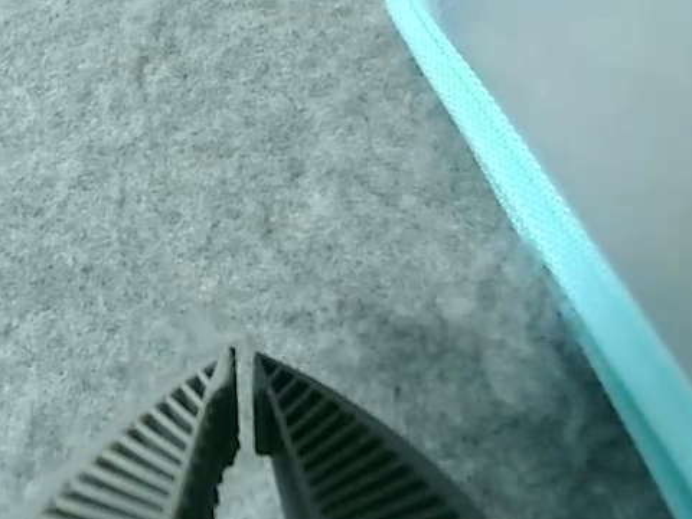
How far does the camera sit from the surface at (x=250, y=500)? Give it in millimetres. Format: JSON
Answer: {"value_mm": 155}
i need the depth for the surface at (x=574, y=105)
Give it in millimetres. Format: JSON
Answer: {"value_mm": 160}
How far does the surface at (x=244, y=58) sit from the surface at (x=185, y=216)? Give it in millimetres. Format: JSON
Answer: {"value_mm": 55}
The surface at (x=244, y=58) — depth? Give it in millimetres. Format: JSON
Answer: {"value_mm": 203}
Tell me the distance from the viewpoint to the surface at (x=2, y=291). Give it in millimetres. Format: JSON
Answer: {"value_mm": 200}
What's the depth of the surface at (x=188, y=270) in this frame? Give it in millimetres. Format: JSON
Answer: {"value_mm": 182}
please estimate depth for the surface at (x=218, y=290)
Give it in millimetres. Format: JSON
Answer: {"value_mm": 177}
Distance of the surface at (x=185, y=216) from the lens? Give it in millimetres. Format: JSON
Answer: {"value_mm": 189}
